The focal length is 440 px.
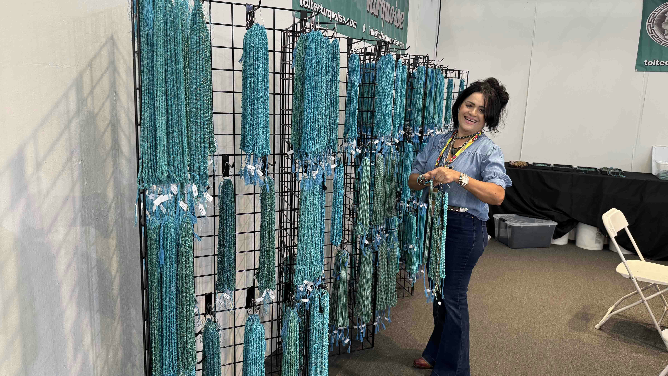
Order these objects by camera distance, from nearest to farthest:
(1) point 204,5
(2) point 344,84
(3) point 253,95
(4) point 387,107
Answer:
(3) point 253,95 → (1) point 204,5 → (4) point 387,107 → (2) point 344,84

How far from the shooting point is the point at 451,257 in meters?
2.45

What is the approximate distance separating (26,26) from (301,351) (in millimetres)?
1942

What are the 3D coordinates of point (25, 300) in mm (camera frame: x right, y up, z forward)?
(-895, -326, 1288)

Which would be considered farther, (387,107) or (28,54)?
(387,107)

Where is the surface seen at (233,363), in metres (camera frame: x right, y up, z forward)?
(-0.54, -0.95, 2.40)

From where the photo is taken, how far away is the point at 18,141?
1231 millimetres

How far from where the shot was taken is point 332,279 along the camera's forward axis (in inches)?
141

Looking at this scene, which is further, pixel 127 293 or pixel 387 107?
pixel 387 107

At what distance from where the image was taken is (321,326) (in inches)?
84.7

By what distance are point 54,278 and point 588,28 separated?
23.5ft

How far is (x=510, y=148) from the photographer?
7043mm

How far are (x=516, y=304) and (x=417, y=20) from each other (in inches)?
158

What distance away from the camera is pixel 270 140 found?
266 centimetres

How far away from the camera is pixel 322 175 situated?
6.61 ft

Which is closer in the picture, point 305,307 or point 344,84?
point 305,307

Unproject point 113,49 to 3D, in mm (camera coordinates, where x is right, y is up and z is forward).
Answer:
(-813, 511, 1633)

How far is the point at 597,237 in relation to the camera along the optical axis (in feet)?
18.4

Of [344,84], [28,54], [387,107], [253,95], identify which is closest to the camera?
[28,54]

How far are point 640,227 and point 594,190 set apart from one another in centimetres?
64

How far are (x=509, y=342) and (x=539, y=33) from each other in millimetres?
5143

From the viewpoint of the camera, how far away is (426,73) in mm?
3350

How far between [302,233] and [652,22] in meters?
6.48
